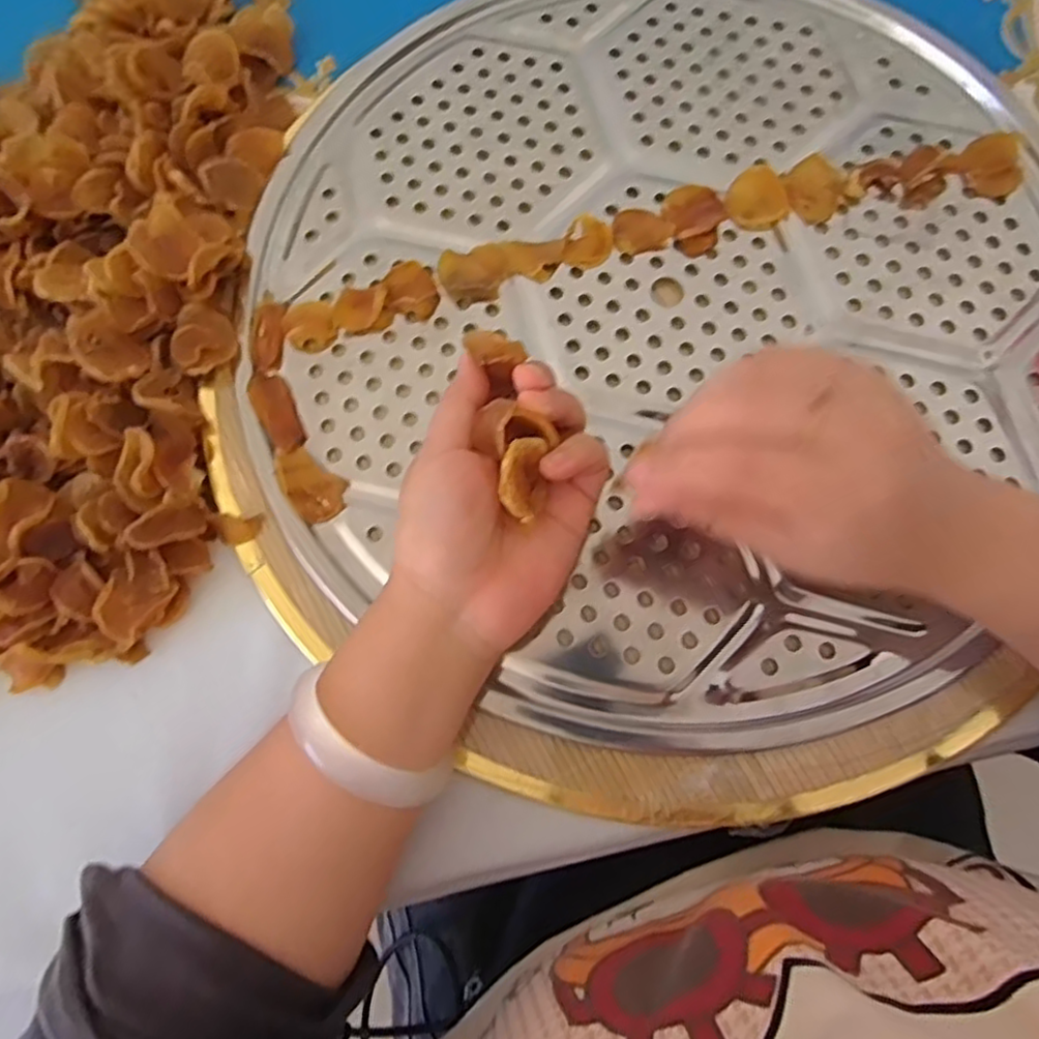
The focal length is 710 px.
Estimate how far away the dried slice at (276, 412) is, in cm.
36.7
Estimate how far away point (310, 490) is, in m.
0.349
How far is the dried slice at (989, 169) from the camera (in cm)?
39.2
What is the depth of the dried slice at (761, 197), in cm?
38.9
